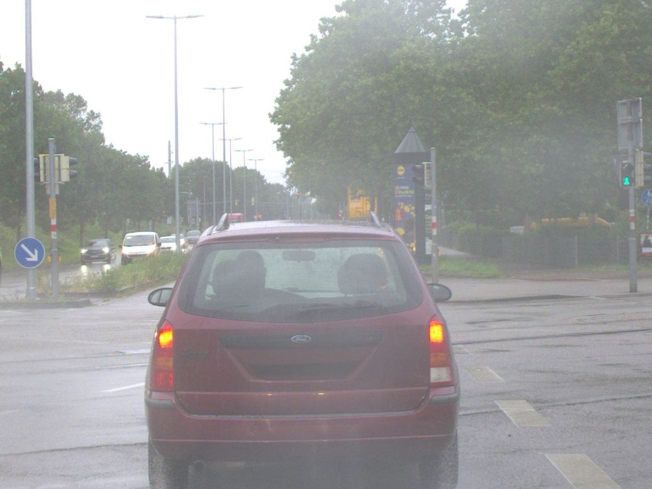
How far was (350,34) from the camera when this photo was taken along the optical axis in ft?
229

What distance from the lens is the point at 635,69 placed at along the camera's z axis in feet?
224

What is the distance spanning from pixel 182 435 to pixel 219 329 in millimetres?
530

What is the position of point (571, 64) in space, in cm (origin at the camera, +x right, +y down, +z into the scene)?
(970, -710, 6803)

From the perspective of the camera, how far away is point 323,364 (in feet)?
26.9

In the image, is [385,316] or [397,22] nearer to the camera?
[385,316]

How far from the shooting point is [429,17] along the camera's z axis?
2839 inches

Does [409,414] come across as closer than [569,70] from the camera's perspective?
Yes

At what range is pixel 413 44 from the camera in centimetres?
7140

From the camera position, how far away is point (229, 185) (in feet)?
27.1

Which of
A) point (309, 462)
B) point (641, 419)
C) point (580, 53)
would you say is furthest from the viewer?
point (580, 53)

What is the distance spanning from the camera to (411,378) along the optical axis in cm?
821

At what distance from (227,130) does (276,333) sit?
99 centimetres

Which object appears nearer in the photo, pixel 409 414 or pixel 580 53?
pixel 409 414

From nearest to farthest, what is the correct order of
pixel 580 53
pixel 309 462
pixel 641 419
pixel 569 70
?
pixel 309 462, pixel 641 419, pixel 580 53, pixel 569 70

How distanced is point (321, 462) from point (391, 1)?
213ft

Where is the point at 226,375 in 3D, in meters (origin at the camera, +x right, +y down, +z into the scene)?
(-0.48, 0.62, 8.18)

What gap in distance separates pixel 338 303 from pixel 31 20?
1008 inches

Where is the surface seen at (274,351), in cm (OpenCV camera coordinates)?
(-25, 51, 815)

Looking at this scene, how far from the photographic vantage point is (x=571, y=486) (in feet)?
32.2

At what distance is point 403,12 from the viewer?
7157 centimetres

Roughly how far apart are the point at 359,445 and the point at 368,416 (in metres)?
0.14

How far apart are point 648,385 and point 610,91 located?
54.3 m
